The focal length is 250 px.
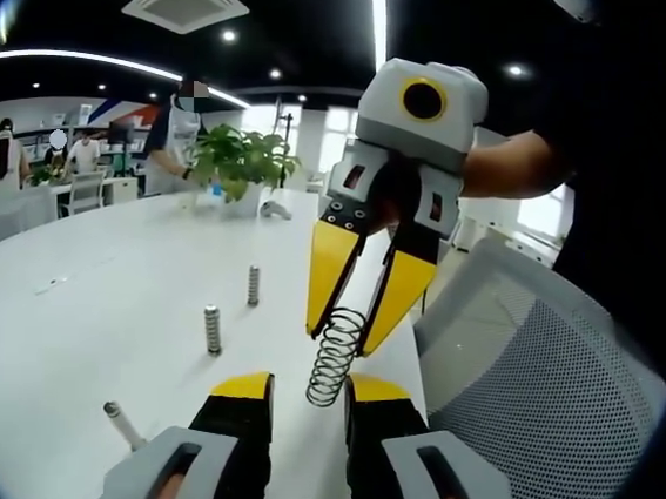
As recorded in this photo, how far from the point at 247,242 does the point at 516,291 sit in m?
0.545

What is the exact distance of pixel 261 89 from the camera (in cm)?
426.2

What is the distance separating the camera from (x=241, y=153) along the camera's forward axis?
0.730 metres

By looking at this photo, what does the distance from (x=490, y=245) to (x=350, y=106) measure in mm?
5347

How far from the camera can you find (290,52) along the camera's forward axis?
2969mm

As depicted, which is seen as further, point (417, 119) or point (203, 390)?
point (203, 390)

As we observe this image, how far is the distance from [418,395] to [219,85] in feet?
18.778

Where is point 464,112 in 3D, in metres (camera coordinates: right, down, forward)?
(0.080, -0.083, 0.118)

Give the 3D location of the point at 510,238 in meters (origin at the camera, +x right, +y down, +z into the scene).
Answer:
(2.165, -0.151, 2.464)

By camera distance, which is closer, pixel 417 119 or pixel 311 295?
pixel 311 295

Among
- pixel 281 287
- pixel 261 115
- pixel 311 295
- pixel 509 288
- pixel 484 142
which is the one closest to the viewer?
pixel 311 295

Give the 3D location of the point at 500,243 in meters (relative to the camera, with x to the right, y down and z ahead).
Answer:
(0.221, -0.010, 0.273)

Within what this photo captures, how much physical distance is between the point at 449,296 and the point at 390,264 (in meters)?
0.261

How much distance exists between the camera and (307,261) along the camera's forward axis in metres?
0.517

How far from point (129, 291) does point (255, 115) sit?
18.293 feet

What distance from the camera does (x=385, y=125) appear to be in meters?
0.142

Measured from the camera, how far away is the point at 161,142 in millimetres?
1037

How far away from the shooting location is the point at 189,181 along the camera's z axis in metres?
1.218

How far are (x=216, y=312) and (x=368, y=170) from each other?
182mm

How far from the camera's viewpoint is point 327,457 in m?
0.137

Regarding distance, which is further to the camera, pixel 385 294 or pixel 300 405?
pixel 300 405

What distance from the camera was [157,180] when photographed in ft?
3.863

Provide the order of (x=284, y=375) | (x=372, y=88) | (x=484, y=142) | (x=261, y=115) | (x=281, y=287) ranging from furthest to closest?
(x=261, y=115) > (x=484, y=142) > (x=281, y=287) > (x=284, y=375) > (x=372, y=88)
